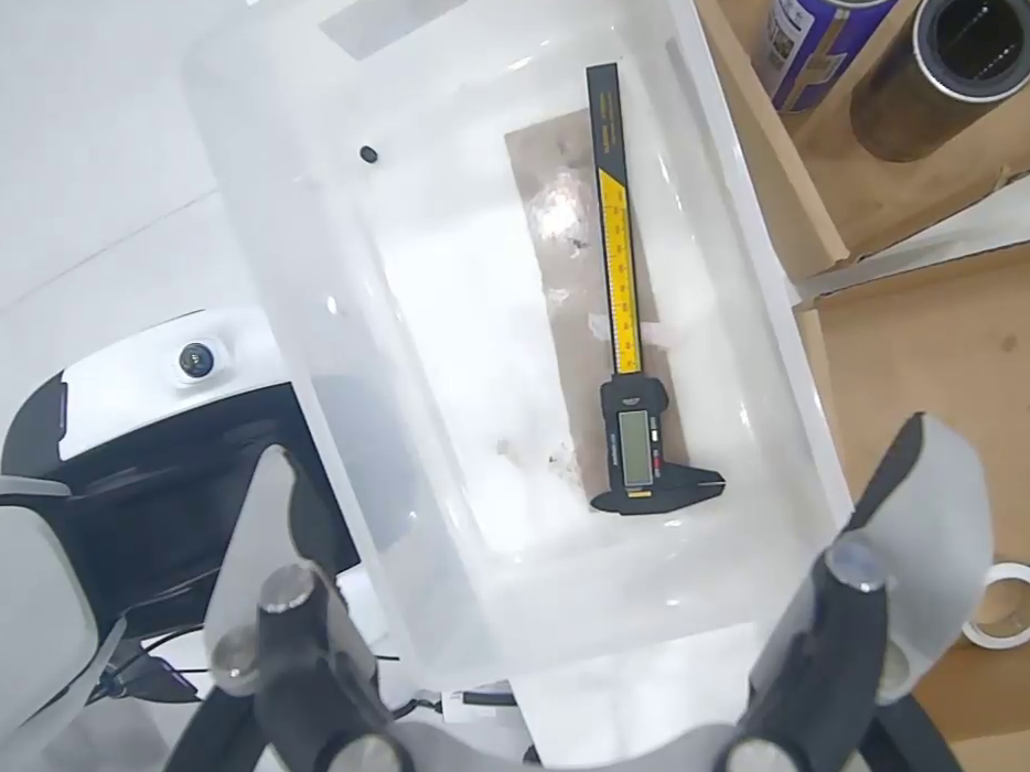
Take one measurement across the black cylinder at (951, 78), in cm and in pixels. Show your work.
Actual size ≈ 4.5 cm
Edge pixels: (902, 29), (986, 113)
Size in the image = √((986 - 902)² + (113 - 29)²) = 119 px
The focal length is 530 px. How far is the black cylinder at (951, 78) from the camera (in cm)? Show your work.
Depth = focal length × actual size / size in the image = 530 × 4.5 / 119 = 20.0 cm
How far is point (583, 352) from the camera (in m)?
0.294
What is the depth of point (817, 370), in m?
0.215
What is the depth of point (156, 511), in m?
0.777
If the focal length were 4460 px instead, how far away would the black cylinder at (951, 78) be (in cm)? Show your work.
Depth = focal length × actual size / size in the image = 4460 × 4.5 / 119 = 168.7 cm
